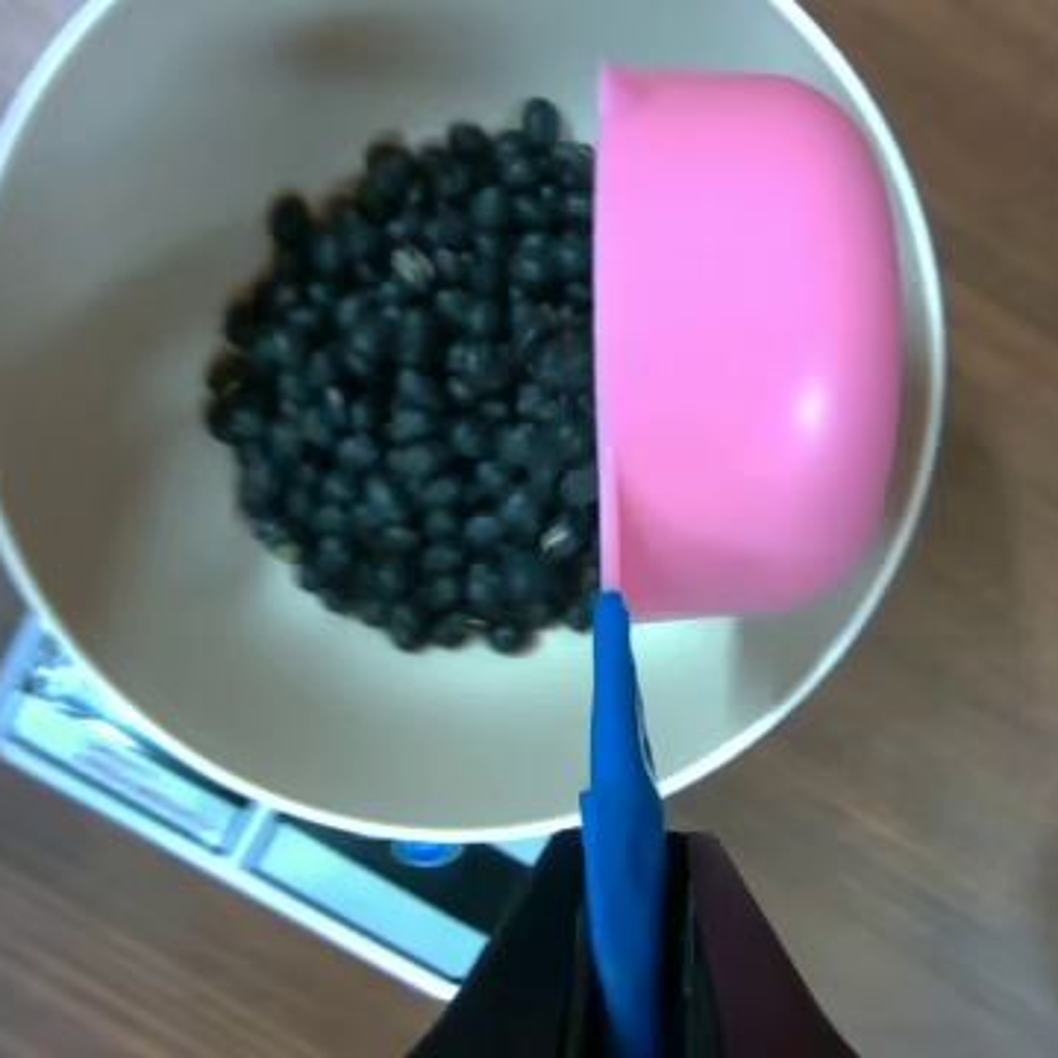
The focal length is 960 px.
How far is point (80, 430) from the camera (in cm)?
18.2
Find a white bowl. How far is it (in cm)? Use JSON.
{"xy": [195, 104], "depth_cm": 18.2}
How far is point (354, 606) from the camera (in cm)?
21.5
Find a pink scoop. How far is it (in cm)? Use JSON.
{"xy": [745, 283], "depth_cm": 11.6}
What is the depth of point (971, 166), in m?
0.269
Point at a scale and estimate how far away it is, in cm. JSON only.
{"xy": [404, 900], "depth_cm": 25.0}
